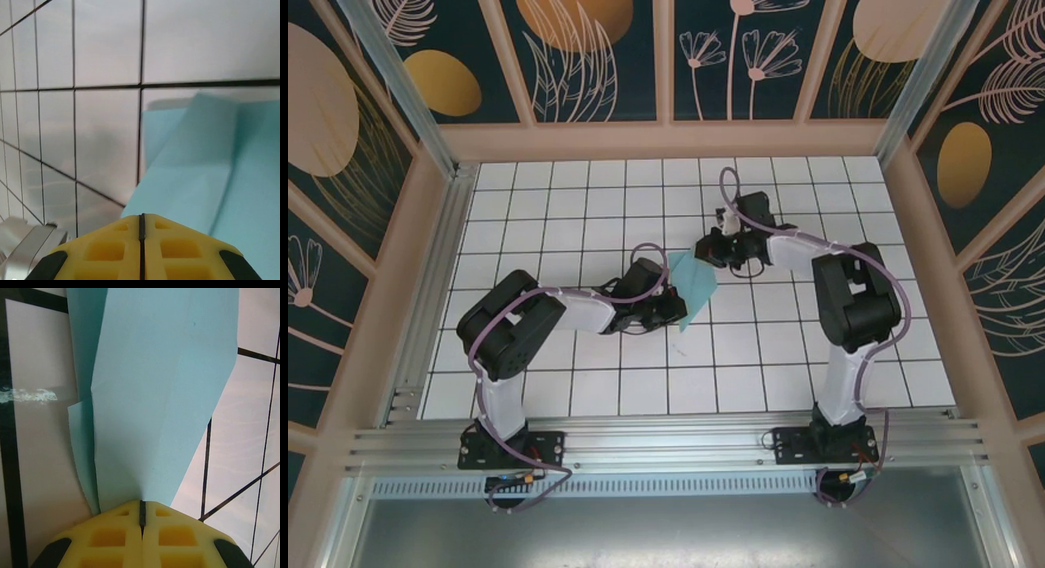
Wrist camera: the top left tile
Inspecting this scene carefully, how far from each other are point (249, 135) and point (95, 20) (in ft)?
0.535

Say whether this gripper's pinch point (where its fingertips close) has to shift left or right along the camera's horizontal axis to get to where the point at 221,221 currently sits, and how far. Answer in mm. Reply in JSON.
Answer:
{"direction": "right", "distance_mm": 46}

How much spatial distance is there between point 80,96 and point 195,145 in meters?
0.140

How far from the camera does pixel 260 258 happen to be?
118mm

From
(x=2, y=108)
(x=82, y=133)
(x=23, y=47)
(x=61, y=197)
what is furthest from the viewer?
(x=2, y=108)

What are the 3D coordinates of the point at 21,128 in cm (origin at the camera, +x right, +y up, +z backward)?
(-19.5, 2.0, -37.6)

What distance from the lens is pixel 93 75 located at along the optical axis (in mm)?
212

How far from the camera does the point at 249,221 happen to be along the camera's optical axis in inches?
4.74

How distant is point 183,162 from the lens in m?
0.146

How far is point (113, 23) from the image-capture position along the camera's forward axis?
184mm

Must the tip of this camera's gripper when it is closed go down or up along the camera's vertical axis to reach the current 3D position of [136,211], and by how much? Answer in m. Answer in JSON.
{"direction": "down", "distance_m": 0.019}

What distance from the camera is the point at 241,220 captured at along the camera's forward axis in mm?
123

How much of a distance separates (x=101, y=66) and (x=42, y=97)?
0.138 m

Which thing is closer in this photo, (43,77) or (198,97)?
(198,97)

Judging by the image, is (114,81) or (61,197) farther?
(61,197)

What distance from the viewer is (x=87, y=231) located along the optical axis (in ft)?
0.815

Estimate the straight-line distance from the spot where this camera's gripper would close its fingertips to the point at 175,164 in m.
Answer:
0.065

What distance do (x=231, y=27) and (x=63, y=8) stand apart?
0.636 ft

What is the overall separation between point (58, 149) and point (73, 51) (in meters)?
0.118

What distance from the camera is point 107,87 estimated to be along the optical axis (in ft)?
0.650

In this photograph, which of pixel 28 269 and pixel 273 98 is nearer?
pixel 273 98

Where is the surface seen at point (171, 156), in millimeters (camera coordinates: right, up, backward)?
(21, -11, -152)

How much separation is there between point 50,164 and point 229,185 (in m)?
0.244

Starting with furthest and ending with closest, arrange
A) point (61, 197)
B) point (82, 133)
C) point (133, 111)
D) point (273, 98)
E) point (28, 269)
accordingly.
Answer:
point (61, 197) > point (82, 133) > point (133, 111) > point (28, 269) > point (273, 98)

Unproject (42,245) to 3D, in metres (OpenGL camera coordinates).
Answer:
(-0.061, -0.066, -0.141)

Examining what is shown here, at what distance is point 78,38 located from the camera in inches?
8.85

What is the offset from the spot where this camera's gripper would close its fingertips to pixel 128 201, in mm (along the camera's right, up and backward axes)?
(-11, -16, -99)
